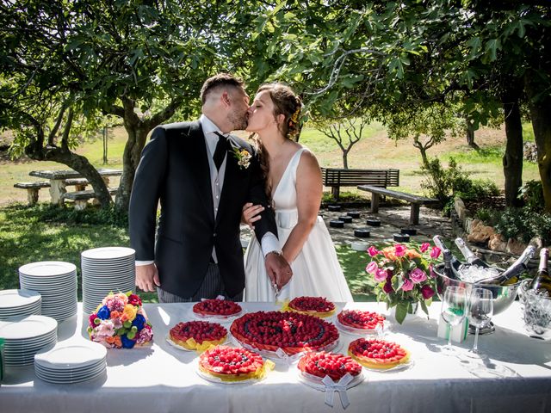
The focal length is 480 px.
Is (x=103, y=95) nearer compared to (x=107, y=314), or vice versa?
(x=107, y=314)

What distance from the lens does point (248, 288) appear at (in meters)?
3.62

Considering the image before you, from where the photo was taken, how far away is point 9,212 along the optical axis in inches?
517

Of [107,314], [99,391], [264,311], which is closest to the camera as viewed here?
[99,391]

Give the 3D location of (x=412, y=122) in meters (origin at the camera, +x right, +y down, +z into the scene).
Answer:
(4.97, -3.04, 17.52)

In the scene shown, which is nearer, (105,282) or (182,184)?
(105,282)

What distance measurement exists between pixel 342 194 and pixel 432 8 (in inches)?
468

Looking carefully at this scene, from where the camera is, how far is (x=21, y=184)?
14.2 metres

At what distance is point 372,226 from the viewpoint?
1156 cm

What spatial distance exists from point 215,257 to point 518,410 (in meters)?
1.78

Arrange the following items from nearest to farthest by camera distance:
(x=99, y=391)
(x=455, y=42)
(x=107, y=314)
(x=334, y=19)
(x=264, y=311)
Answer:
(x=99, y=391) < (x=107, y=314) < (x=264, y=311) < (x=455, y=42) < (x=334, y=19)

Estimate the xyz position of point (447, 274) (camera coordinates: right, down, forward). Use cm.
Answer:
(90, 36, 255)

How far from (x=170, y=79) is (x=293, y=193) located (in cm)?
319

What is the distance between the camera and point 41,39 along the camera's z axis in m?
7.21

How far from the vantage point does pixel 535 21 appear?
3908 mm

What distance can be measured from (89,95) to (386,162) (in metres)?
26.0

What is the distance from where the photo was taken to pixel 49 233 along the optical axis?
10086mm

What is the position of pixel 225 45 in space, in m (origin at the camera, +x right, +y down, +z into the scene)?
(-0.64, -2.06, 6.17)

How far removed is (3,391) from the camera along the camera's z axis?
68.6 inches

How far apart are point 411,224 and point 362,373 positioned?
10347mm

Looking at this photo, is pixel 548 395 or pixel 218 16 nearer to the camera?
pixel 548 395

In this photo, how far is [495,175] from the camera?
23.5 meters

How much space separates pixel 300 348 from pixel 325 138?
3435 centimetres
